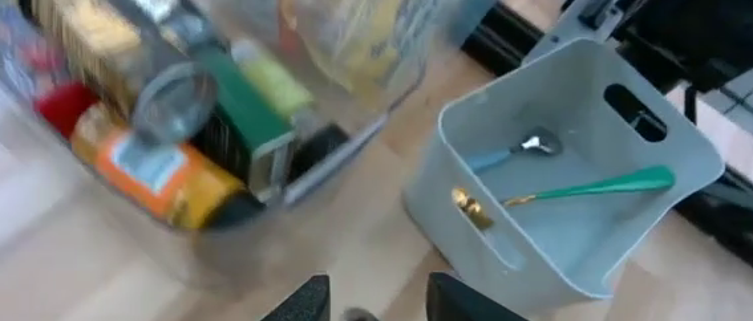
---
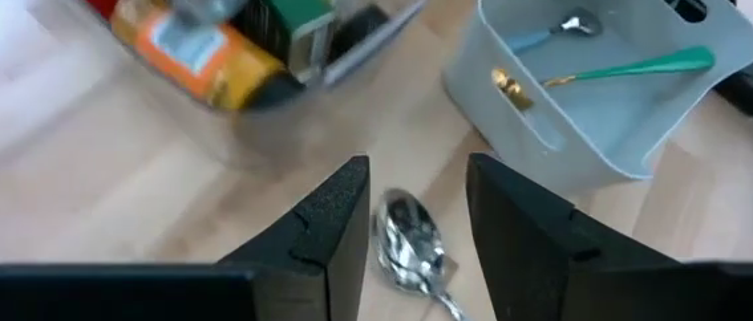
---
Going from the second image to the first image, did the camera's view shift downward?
No.
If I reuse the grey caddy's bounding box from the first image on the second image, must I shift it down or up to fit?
Up.
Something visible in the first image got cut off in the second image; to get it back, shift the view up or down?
Up.
